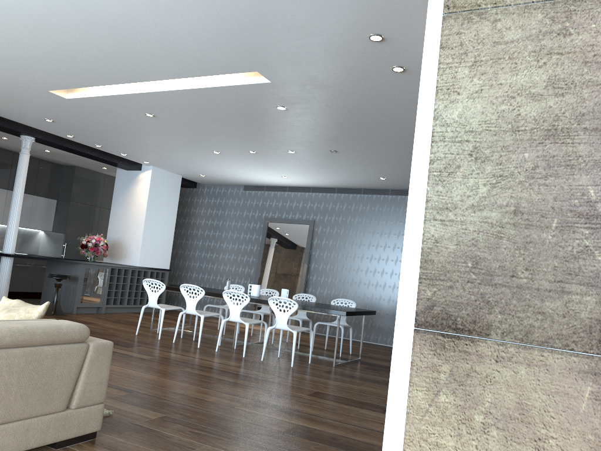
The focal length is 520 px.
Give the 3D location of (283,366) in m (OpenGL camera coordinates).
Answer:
(-0.21, -1.72, -6.35)

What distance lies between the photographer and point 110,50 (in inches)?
191

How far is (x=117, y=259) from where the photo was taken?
1072 cm

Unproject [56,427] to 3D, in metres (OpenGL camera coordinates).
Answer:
(-1.35, -1.12, -2.88)

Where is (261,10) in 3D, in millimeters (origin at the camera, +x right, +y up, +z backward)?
(-284, 1564, -3794)

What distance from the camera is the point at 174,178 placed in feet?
36.9

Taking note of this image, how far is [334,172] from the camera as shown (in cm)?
926

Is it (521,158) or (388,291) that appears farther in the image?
(388,291)

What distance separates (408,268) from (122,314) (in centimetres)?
863

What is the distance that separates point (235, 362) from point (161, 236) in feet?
17.7

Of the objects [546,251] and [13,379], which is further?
[13,379]

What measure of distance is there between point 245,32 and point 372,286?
6.76 m

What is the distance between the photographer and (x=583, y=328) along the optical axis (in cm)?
138

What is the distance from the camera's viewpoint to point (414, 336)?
5.17ft

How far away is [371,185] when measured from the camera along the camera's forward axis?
10.0m

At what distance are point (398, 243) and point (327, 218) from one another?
5.27 feet

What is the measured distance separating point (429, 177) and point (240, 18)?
2852 mm

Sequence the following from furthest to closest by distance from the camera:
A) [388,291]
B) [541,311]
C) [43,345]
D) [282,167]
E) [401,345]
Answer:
[388,291], [282,167], [43,345], [401,345], [541,311]

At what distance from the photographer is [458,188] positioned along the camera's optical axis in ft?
5.17

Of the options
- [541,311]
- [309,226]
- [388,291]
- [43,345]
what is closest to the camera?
[541,311]

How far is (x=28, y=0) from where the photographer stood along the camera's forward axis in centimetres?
404

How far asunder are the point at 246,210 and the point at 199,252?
154 centimetres

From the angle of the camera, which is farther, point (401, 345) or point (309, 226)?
point (309, 226)
